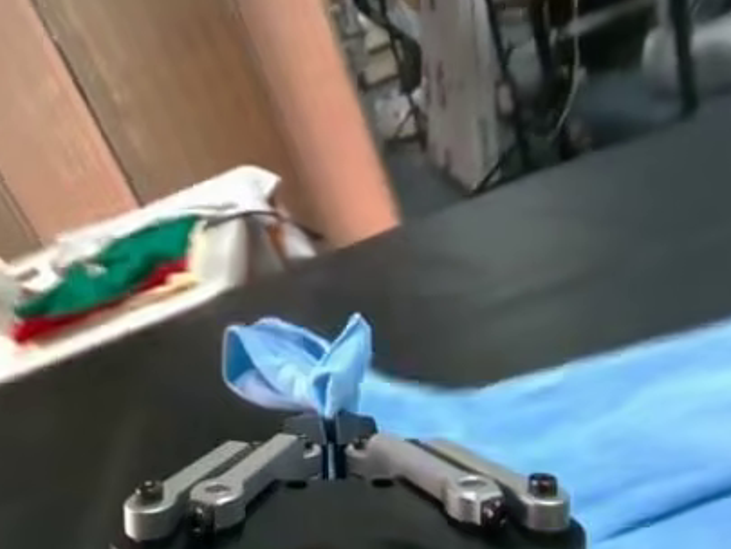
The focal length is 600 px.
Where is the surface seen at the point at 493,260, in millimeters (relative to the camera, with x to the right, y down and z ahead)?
(101, -11, 487)

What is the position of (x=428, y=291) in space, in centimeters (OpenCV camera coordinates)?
(4.9, 1.4, 48.2)

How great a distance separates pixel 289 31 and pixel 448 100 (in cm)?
145.8

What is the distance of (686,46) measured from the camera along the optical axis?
2.326 meters

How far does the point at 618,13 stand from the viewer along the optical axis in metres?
3.708

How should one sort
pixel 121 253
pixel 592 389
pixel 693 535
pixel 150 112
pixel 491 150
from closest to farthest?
1. pixel 693 535
2. pixel 592 389
3. pixel 121 253
4. pixel 150 112
5. pixel 491 150

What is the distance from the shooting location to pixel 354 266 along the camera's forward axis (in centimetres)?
56.6

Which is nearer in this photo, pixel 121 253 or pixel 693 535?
pixel 693 535

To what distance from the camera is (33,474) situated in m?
0.441

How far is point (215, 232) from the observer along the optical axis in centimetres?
82.8

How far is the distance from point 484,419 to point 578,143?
9.186ft

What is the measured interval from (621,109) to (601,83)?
0.562 metres

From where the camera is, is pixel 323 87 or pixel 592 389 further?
pixel 323 87

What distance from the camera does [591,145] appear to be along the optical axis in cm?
282.5

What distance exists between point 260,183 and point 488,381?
841 millimetres

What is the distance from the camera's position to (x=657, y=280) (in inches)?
15.66

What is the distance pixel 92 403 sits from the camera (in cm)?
50.7
